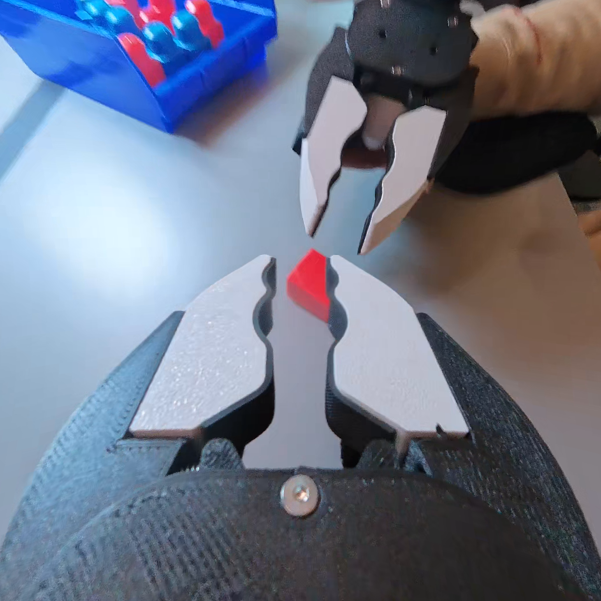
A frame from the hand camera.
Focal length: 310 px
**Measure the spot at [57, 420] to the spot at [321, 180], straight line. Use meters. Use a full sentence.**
The spot at [321, 180] lies at a distance from the spot at [57, 420] of about 0.235 metres.

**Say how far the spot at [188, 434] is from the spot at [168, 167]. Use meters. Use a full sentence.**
In the real scene, the spot at [188, 434] and the spot at [168, 167] are separated by 0.329 metres, point to point.

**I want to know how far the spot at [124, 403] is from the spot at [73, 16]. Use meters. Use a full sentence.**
The vector from the spot at [124, 403] to the spot at [73, 16] has a length of 0.613 metres.

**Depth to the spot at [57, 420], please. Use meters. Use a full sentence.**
Looking through the camera, the spot at [57, 420] is about 0.218 metres away.

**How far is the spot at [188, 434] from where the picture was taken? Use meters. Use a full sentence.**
The z-distance from the camera to the spot at [188, 434] is 0.064 metres.

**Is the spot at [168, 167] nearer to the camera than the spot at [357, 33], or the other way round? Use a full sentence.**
Of the spot at [357, 33] and the spot at [168, 167], the shallower in depth is the spot at [357, 33].

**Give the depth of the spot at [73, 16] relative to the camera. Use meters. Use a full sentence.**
Along the camera's viewing axis, the spot at [73, 16] is 0.414 metres out.

